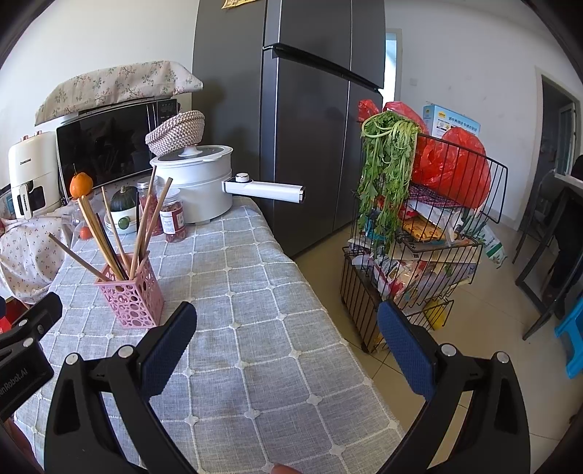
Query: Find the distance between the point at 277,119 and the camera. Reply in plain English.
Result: The camera sees the point at 277,119 at a depth of 23.6 inches.
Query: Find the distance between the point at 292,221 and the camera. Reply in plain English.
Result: The camera sees the point at 292,221 at a depth of 33.6 inches.
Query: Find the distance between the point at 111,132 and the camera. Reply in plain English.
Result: The camera sees the point at 111,132 at a depth of 19.4 inches.
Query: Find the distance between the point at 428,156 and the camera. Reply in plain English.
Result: The camera sees the point at 428,156 at a depth of 10.6 inches.
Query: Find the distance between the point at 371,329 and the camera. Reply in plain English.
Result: The camera sees the point at 371,329 at a depth of 21.2 inches.
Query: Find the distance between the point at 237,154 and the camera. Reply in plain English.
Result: The camera sees the point at 237,154 at a depth of 30.8 inches.
